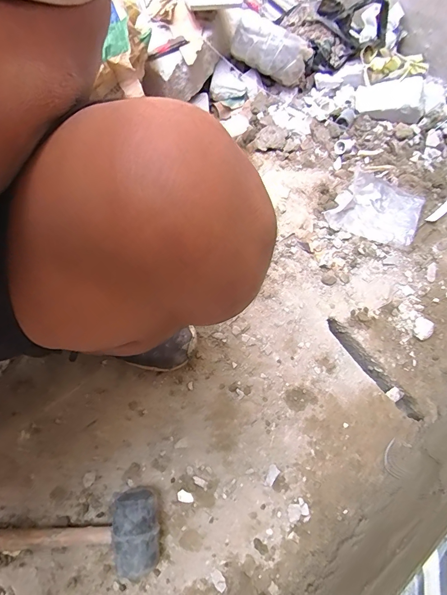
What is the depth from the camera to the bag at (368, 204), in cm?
65.7
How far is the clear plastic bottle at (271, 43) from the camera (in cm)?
71.3
